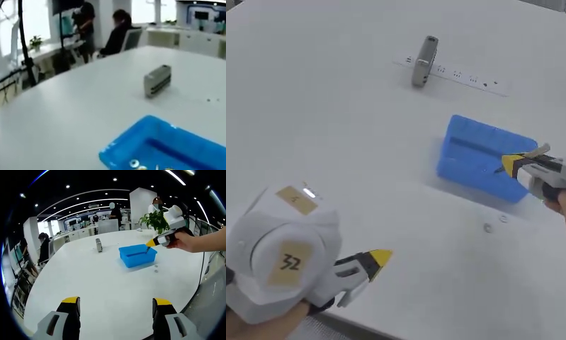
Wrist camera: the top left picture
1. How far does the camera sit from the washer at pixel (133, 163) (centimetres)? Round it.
22 centimetres
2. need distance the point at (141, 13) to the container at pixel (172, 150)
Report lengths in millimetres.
5108 millimetres
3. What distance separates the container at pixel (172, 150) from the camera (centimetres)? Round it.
22 centimetres
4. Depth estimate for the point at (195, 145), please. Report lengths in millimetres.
185 millimetres
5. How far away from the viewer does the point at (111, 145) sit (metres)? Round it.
0.21 metres
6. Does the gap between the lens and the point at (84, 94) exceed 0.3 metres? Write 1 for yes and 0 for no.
1
